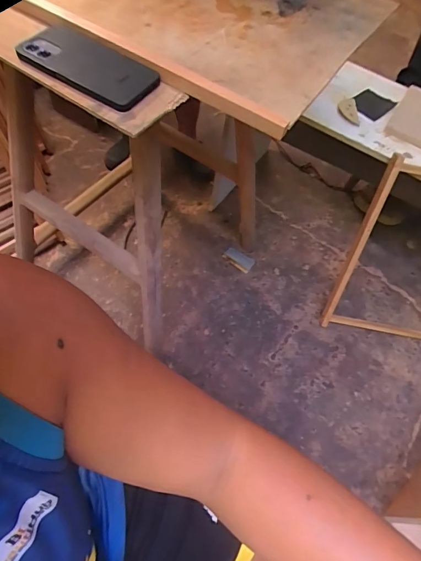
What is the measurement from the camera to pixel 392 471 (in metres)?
1.070

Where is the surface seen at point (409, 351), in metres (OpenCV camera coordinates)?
(0.694, 0.249, 1.282)

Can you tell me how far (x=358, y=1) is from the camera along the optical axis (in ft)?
2.159

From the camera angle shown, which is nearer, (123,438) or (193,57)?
(123,438)

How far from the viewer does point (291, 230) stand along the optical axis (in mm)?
1498

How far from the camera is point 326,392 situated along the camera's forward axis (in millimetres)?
1178

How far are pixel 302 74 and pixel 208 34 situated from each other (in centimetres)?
14.9

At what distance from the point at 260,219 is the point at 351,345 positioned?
1.955ft

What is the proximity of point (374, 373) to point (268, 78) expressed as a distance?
1.048m

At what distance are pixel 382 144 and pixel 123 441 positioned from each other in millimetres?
1038

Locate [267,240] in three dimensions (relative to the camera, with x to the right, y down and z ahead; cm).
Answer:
(22.8, -16.0, 146.9)

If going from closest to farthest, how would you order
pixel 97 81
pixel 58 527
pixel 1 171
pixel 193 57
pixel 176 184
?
pixel 58 527
pixel 97 81
pixel 193 57
pixel 1 171
pixel 176 184

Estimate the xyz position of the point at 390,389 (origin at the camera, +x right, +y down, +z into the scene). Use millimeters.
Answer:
(591, 357, 1203)

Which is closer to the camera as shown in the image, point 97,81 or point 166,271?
point 97,81

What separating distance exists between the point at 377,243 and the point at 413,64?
637mm

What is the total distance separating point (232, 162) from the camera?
1099 millimetres

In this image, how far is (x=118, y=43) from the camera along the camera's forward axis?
46.7cm

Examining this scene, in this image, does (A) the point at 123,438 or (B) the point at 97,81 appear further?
(B) the point at 97,81

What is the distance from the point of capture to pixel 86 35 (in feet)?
1.535

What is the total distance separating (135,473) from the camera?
285 millimetres

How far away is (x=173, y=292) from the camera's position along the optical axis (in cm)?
128.1

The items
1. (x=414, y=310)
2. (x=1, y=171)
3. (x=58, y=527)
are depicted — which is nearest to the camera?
(x=58, y=527)

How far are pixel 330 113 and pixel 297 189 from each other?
582mm
